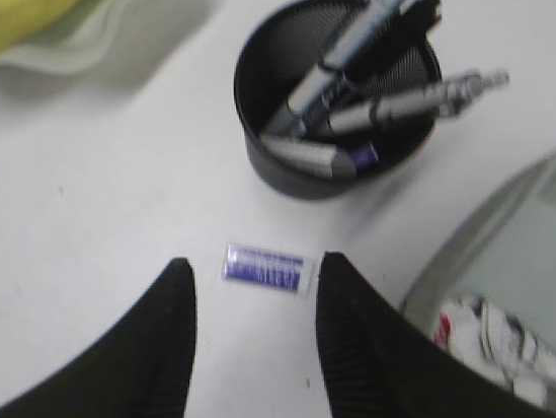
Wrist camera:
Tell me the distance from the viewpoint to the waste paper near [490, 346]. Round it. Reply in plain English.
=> Measured from the camera, the waste paper near [490, 346] is 0.25 m away.
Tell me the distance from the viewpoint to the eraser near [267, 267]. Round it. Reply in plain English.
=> Measured from the camera, the eraser near [267, 267] is 0.28 m away.
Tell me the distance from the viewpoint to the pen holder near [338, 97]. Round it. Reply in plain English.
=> Measured from the camera, the pen holder near [338, 97] is 0.22 m away.
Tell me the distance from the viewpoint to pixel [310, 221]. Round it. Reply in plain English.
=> Measured from the camera, pixel [310, 221] is 0.28 m away.
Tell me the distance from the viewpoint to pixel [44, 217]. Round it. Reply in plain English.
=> Measured from the camera, pixel [44, 217] is 0.28 m away.
